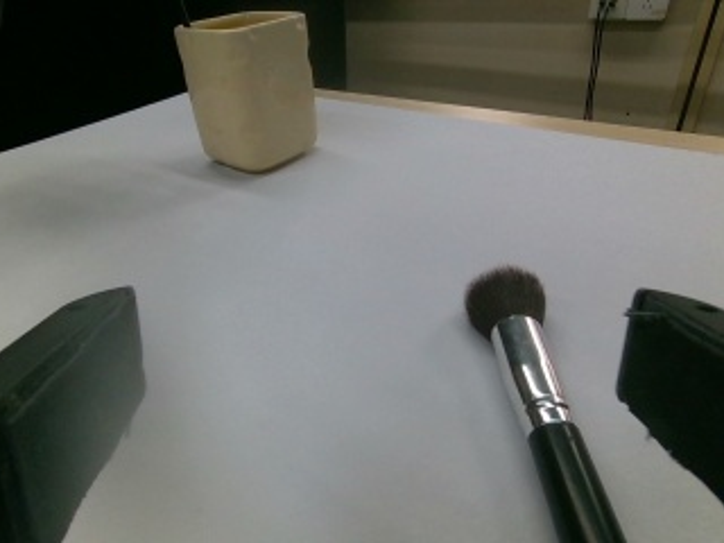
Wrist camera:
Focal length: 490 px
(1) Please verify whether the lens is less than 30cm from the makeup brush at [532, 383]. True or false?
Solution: true
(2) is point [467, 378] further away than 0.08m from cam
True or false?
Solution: true
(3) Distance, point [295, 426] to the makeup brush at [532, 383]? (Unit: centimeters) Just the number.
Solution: 8.9
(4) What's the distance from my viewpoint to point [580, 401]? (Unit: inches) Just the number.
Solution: 7.4
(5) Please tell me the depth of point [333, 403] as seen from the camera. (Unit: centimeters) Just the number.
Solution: 19.5
